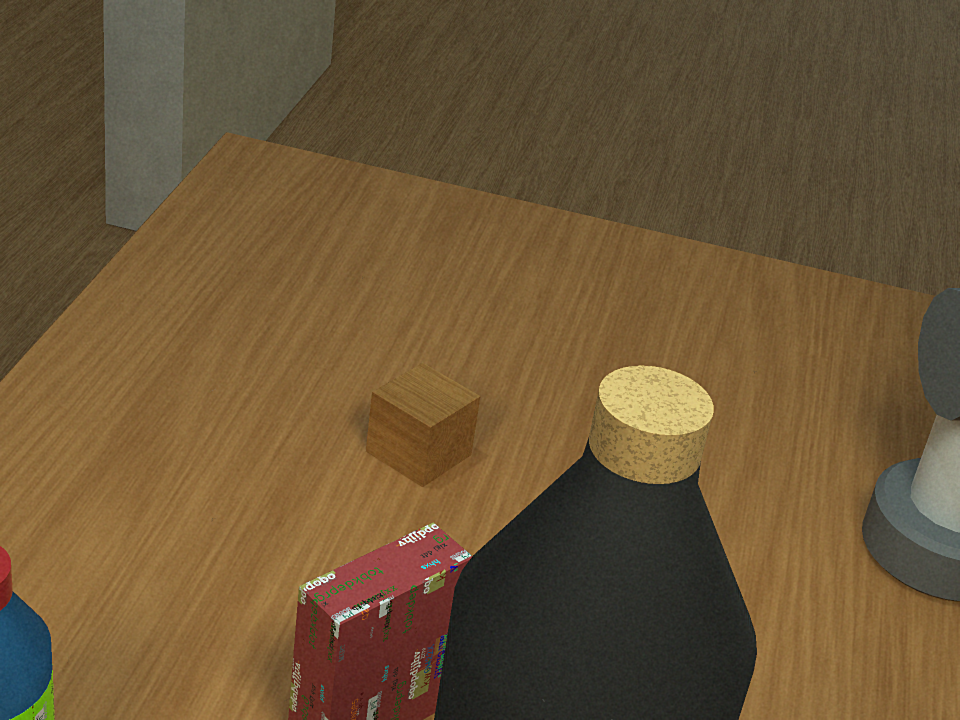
Between the box seen at (376, 632) and the surface at (248, 341), which is at greater depth? -> The surface at (248, 341).
Between the cube seen at (422, 424) and the surface at (539, 622), which is at greater depth? -> The cube seen at (422, 424).
Between the surface at (302, 663) and the surface at (682, 657), which is at greater depth? -> The surface at (302, 663).
Between the surface at (918, 427) and the surface at (915, 127), which is at greater depth? -> The surface at (915, 127).
What is the distance between the camera and the surface at (444, 438)? Report lengths in cm. -> 85.0cm.
how far the cube seen at (422, 424) from the box seen at (376, 632)
Report lengths in cm. -> 19.8cm.
I want to know how far the surface at (248, 341) is from the surface at (682, 657). Report lengths in cm. -> 57.3cm.
